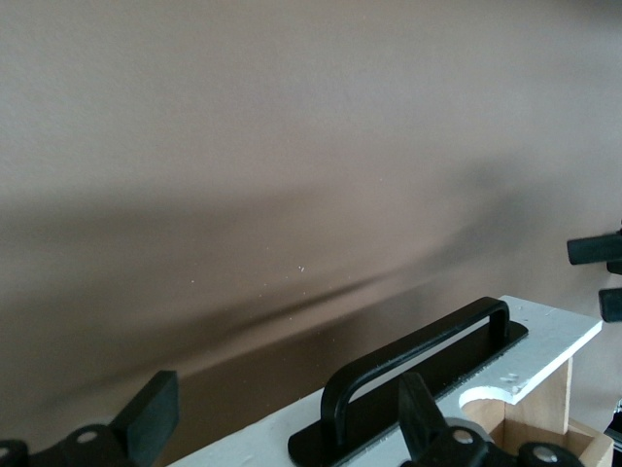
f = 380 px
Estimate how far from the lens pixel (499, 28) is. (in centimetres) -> about 43.3 centimetres
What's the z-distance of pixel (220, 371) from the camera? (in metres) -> about 0.293 metres
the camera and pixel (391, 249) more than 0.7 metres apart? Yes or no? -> no
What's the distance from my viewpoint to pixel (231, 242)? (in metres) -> about 0.282 metres
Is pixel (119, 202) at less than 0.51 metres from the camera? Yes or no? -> yes
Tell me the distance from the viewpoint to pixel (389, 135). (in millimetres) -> about 360 millimetres
